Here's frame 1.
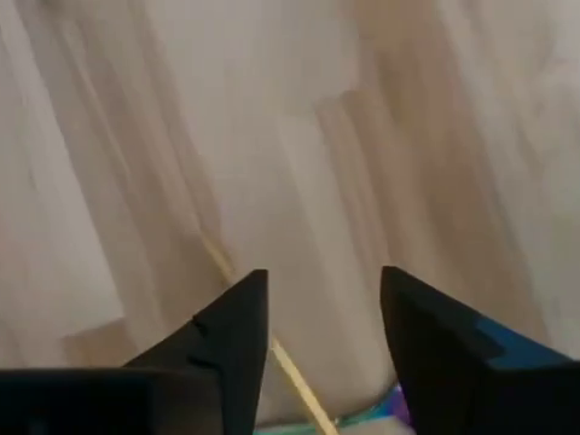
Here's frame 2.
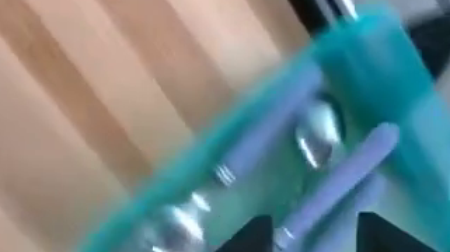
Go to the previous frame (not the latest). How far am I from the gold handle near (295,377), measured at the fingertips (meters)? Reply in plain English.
Estimated at 0.07 m.
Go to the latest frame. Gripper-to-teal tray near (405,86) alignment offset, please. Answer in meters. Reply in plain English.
Adjust 0.06 m to the right and 0.01 m up.
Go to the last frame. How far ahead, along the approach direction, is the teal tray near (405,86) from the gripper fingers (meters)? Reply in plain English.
The teal tray near (405,86): 0.13 m.
